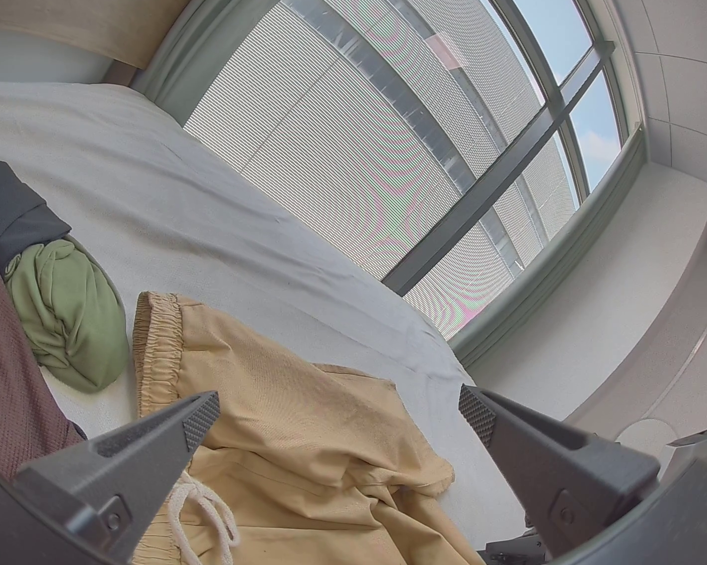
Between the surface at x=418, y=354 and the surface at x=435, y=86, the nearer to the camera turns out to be the surface at x=418, y=354.
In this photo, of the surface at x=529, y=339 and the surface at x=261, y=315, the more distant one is the surface at x=529, y=339.
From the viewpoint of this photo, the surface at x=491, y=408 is 0.08 m away.
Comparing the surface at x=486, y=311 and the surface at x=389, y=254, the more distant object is the surface at x=486, y=311.
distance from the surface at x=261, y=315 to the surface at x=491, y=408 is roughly 0.35 m
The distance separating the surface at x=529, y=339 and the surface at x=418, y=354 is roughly 1.52 m.
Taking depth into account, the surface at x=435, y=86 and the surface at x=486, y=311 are 1.49 m apart.
